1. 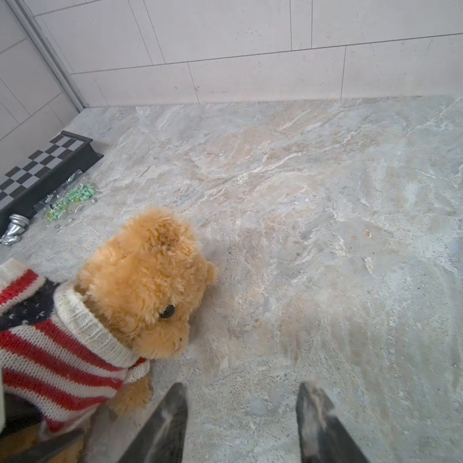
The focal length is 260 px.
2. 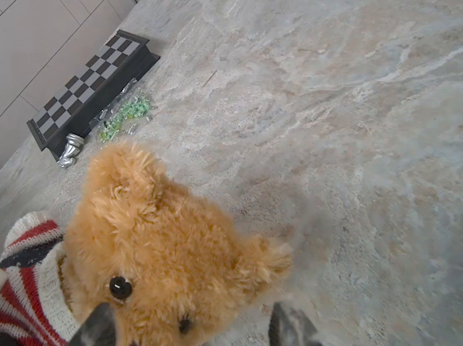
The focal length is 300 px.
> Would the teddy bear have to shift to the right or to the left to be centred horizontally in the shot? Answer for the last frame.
right
